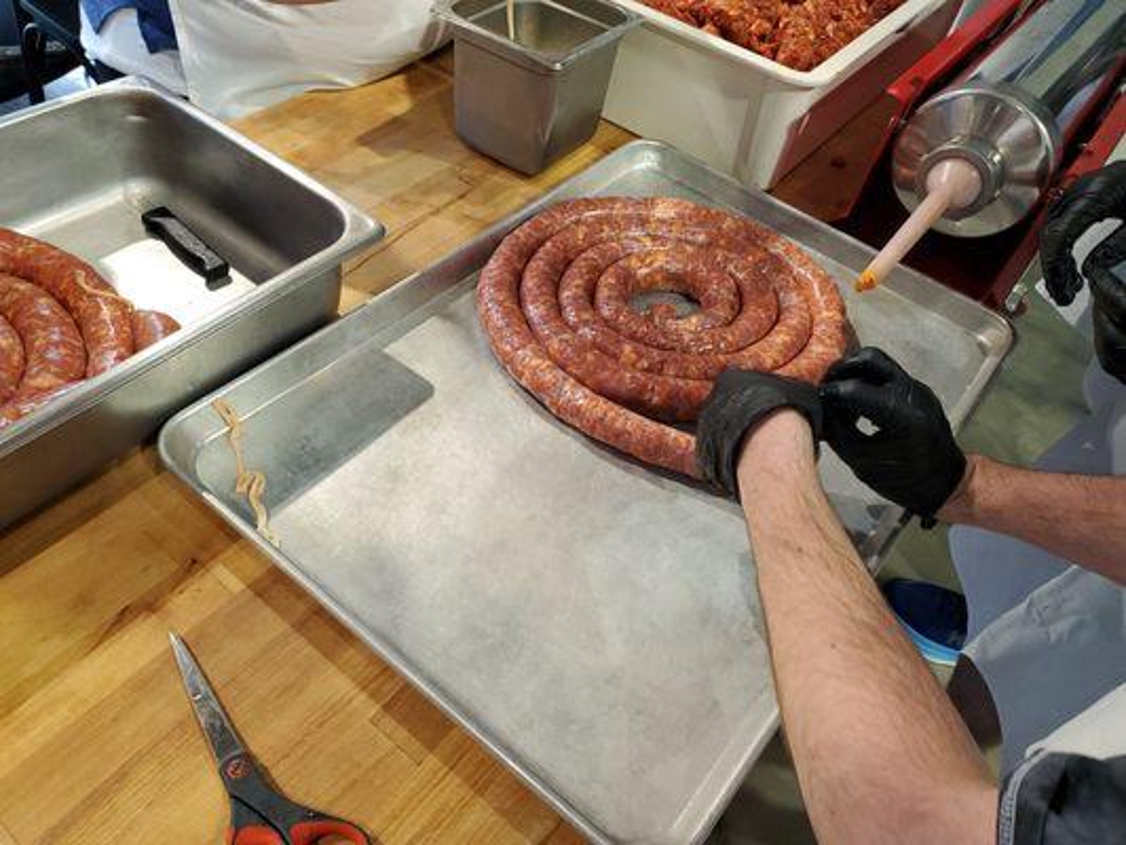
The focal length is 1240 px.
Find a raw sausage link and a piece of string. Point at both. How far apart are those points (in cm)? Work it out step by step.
Raw sausage link: pixel (651, 351), depth ≈ 106.2 cm
Piece of string: pixel (244, 474), depth ≈ 93.7 cm
Difference in the image plane ≈ 33.3 cm
Depth difference = 106.2 - 93.7 = 12.5 cm
Straight-line distance = √(difference in the image plane² + depth difference²) = √(33.3² + 12.5²) = 35.6 cm
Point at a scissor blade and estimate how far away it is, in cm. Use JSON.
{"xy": [205, 704], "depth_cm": 79.6}
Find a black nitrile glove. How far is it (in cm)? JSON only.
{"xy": [896, 436], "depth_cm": 88.1}
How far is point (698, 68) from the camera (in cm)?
124.5
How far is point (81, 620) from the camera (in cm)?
83.8
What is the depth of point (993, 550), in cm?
118.4
